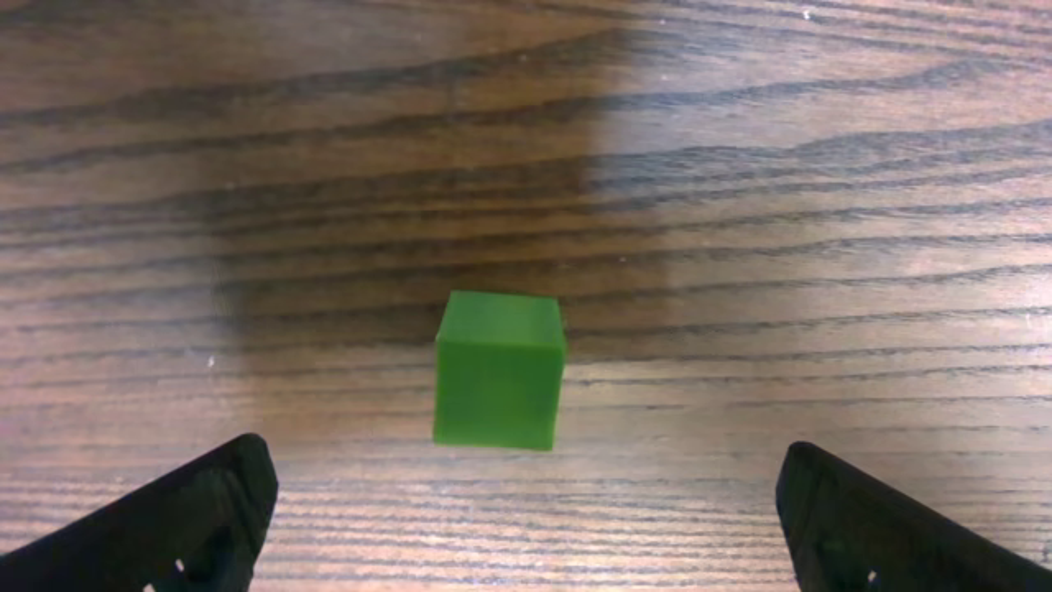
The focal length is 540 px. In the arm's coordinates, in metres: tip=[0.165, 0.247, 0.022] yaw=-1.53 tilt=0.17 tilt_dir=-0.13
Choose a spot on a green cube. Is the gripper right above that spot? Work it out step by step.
Green cube: pixel (502, 342)
Going straight down, the gripper lands at: (524, 428)
Error right in the picture ≈ -0.004 m
Error up in the picture ≈ 0.018 m
Picture right, in the arm's axes = (cos(yaw), sin(yaw)) = (cos(-1.53), sin(-1.53)) = (0.041, -0.999)
Picture up, in the arm's axes = (-sin(yaw), cos(yaw)) = (0.999, 0.041)
Move = error right × picture right + error up × picture up = -0.004 × (0.041, -0.999) + 0.018 × (0.999, 0.041) = (0.018, 0.005) m
Target = tip + move = (0.165, 0.247) + (0.018, 0.005) = (0.183, 0.252) m
Distance to move = √(0.018² + 0.005²) = 0.019 m
Lined up (within 0.02 m)? 0.019 < 0.02, so yes
